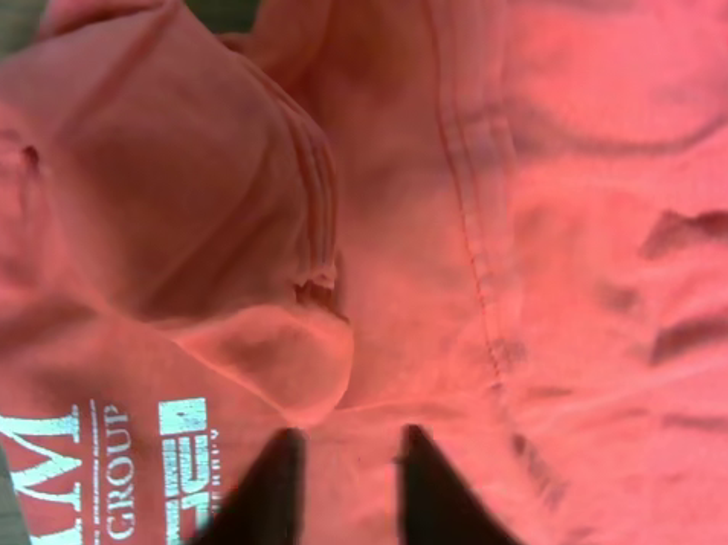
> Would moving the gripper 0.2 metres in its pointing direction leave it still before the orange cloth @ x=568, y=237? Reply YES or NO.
NO
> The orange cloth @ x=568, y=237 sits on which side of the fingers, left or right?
Right
